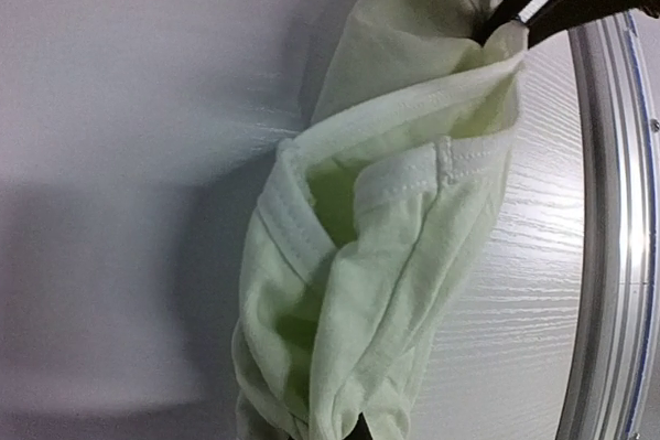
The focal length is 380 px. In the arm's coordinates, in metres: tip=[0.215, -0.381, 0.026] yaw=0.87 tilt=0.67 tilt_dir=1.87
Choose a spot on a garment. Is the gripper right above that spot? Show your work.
Garment: at (376, 214)
Where the gripper would land: (304, 390)
Error right in the image ≈ 0.002 m
Error up in the image ≈ 0.052 m
Image right, in the arm's axes = (cos(yaw), sin(yaw)) = (cos(0.87), sin(0.87)) = (0.645, 0.764)
Image up, in the arm's axes = (-sin(yaw), cos(yaw)) = (-0.764, 0.645)
Move = error right * image right + error up * image up = 0.002 * (0.645, 0.764) + 0.052 * (-0.764, 0.645) = (-0.038, 0.035) m
Goal = tip + move = (0.215, -0.381) + (-0.038, 0.035) = (0.177, -0.346) m
Length of the move = sqrt((-0.038)^2 + 0.035^2) = 0.052 m
Lined up (within 0.02 m)? 0.052 >= 0.02, so no
